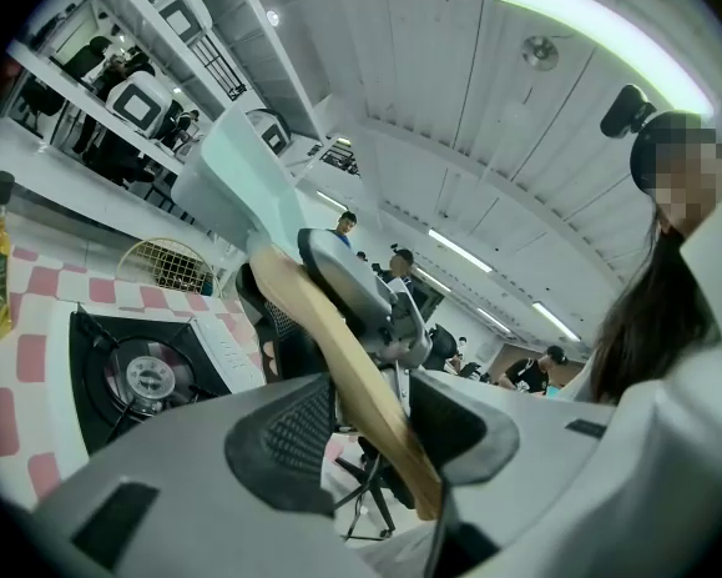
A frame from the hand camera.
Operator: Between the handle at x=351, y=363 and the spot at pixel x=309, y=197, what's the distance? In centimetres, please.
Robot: 576
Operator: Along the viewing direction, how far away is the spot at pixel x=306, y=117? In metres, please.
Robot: 1.07
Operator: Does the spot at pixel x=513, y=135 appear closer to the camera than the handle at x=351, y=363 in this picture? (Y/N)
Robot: N
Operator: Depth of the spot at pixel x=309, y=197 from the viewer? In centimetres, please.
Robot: 499
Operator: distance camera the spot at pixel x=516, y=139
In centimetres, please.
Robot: 106
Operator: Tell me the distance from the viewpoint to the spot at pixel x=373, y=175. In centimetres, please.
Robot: 301
